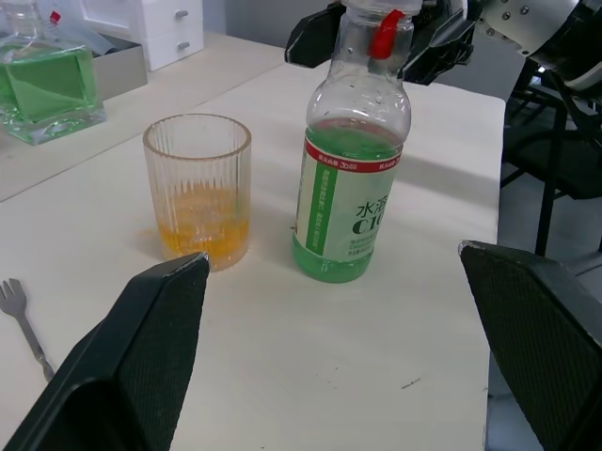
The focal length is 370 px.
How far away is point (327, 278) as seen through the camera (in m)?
0.283

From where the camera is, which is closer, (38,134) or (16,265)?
(16,265)

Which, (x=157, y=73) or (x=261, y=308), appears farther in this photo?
(x=157, y=73)

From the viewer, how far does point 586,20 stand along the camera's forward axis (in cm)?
26.4

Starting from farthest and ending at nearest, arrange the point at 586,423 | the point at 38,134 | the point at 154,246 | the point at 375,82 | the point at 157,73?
the point at 157,73 → the point at 38,134 → the point at 154,246 → the point at 375,82 → the point at 586,423

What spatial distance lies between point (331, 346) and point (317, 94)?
0.160 m

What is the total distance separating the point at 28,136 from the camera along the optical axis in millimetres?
387

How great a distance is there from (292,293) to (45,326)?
161 millimetres

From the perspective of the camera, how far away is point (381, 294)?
0.283 meters

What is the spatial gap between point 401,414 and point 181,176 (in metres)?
0.194

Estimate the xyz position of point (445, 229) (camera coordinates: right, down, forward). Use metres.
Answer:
(0.139, 0.006, 0.352)

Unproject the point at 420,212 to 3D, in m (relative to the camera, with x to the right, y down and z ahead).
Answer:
(0.122, -0.011, 0.372)

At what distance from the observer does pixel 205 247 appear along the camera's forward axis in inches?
10.53

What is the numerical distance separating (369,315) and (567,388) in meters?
0.207

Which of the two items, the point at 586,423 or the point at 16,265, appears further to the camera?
the point at 16,265

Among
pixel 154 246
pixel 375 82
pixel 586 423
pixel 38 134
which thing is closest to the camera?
pixel 586 423

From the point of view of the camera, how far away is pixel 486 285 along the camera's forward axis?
90 mm

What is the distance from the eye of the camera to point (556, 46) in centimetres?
27.8

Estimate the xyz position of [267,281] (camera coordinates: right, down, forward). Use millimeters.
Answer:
(-24, 44, 284)

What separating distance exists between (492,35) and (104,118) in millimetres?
419

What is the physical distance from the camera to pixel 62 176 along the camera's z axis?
36.5cm

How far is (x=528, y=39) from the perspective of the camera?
0.924 feet

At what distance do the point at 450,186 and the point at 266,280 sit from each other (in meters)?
0.251
